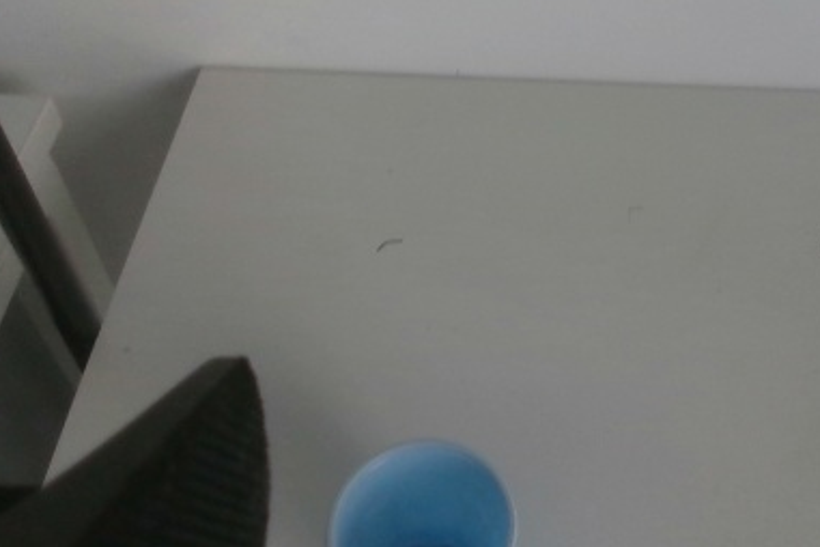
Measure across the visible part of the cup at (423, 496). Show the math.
True size ≈ 6.5 cm
Edges: (338, 496), (506, 496)
Apparent size = 506 - 338 = 168 px
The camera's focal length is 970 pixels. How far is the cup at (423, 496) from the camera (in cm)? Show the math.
Depth = focal length · true size / apparent size = 970 · 6.5 / 168 = 37.5 cm
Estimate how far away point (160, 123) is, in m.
0.71
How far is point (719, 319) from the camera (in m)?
0.54
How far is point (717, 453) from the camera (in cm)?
48.3
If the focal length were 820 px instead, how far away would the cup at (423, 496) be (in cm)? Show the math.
Depth = focal length · true size / apparent size = 820 · 6.5 / 168 = 31.7 cm
